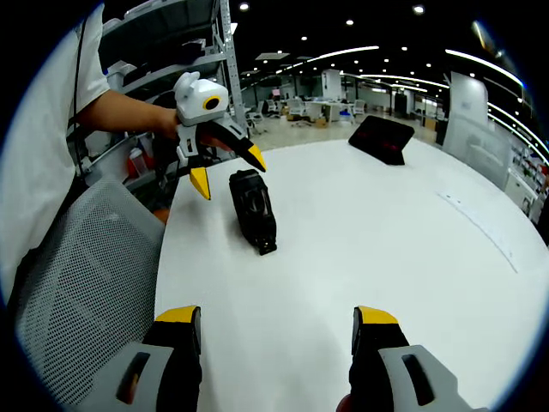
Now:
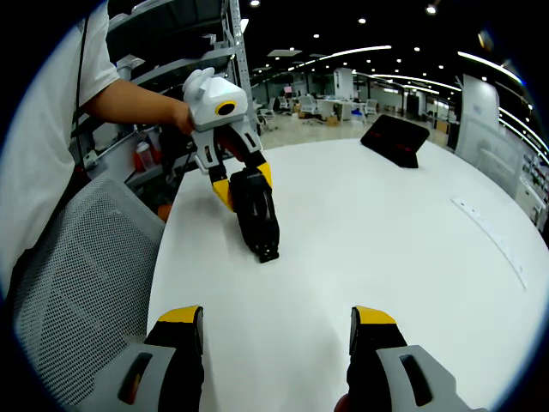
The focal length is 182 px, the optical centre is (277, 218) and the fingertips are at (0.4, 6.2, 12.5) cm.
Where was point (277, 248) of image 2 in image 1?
[275, 241]
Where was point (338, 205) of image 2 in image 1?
[329, 202]
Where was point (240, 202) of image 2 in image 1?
[239, 200]
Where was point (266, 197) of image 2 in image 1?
[263, 195]
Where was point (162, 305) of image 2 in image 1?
[165, 306]
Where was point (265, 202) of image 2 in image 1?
[263, 199]
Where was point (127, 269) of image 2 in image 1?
[130, 270]
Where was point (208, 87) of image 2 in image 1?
[197, 84]
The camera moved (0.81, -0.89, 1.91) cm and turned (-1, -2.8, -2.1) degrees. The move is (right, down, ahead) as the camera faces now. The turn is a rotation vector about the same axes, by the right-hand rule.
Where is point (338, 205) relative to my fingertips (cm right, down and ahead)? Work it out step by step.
In image 1: (329, 202)
Lens distortion: small
Corrected for the turn = (329, 202) rotated by (1, 2.8, 2.1) degrees = (339, 201)
Disparity in y = 201 − 205 = -4 px, too small to triangulate
Depth by eye ≈ 28.0 cm
Right of the camera ≈ 9.8 cm
Down from the camera ≈ -2.1 cm
From the fingertips = (right, down, depth) − fingertips = (9.8, -2.1, 28.0) − (0.4, 6.2, 12.5) = (9.4, -8.3, 15.5) cm
Between the fingers? no
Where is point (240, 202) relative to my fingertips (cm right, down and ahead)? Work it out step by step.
In image 1: (239, 200)
Lens distortion: small
Corrected for the turn = (239, 200) rotated by (1, 2.8, 2.1) degrees = (249, 196)
Disparity in x = 249 − 240 = 9 px, too small to triangulate
Depth by eye ≈ 21.6 cm
Right of the camera = (x − centre x) × depth ÷ focal length = (240 − 277) × 21.6 ÷ 182 = -4.4 cm
Down from the camera = (y − centre y) × depth ÷ focal length = (202 − 218) × 21.6 ÷ 182 = -1.9 cm
From the fingertips = (right, down, depth) − fingertips = (-4.4, -1.9, 21.6) − (0.4, 6.2, 12.5) = (-4.8, -8.1, 9.1) cm
Between the fingers? no
